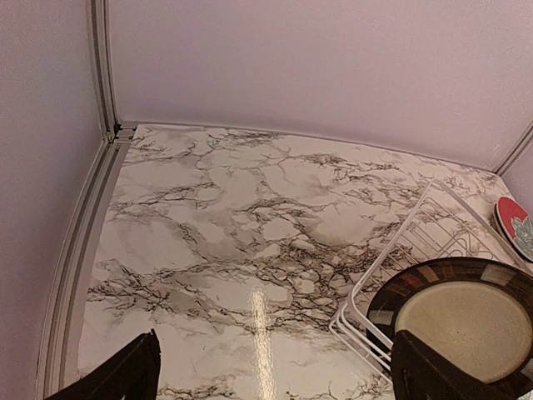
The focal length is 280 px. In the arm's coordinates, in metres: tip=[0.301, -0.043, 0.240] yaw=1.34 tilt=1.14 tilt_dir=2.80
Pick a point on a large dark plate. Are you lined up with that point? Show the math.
Large dark plate: at (439, 271)
Going straight down, the gripper lands at: (229, 385)
Gap right in the image ≈ 0.172 m
Gap up in the image ≈ 0.077 m
Image right, in the arm's axes = (cos(yaw), sin(yaw)) = (cos(1.34), sin(1.34)) = (0.229, 0.973)
Image up, in the arm's axes = (-sin(yaw), cos(yaw)) = (-0.973, 0.229)
Move = gap right × image right + gap up × image up = 0.172 × (0.229, 0.973) + 0.077 × (-0.973, 0.229) = (-0.036, 0.185) m
Target = tip + move = (0.301, -0.043) + (-0.036, 0.185) = (0.265, 0.142) m
Length of the move = √((-0.036)² + 0.185²) = 0.188 m
Lined up (within 0.02 m)? 0.188 ≥ 0.02, so no
